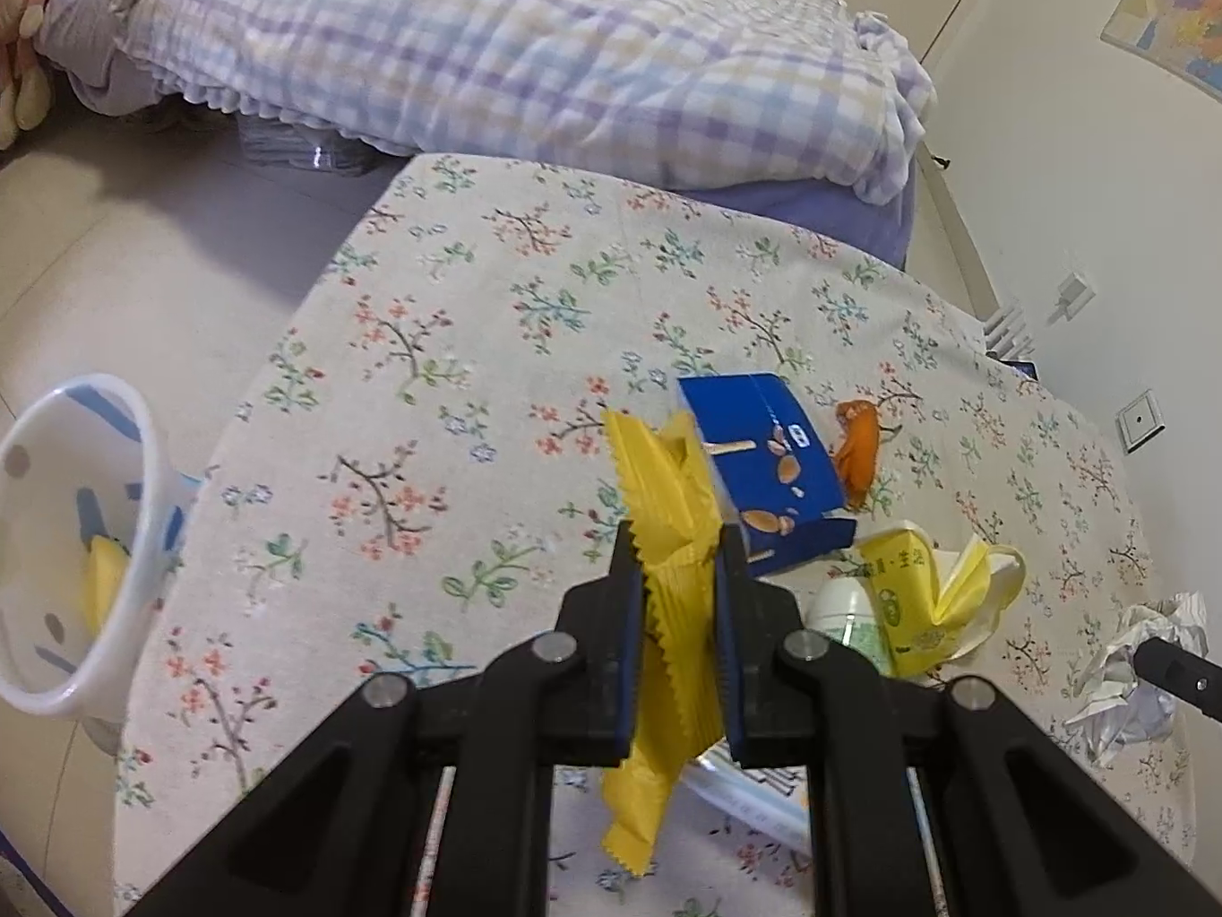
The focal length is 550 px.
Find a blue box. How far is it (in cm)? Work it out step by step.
Position in the image: (772, 464)
Endpoints: (735, 375), (809, 560)
Size in the image = √((809 - 735)² + (560 - 375)²) = 199 px
Actual size ≈ 10.3 cm
Distance = focal length × actual size / size in the image = 550 × 10.3 / 199 = 28.5 cm
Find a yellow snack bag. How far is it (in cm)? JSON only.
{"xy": [936, 601], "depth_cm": 19.0}
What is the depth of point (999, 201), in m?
1.448
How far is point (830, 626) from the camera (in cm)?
21.7
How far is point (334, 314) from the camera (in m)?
0.250
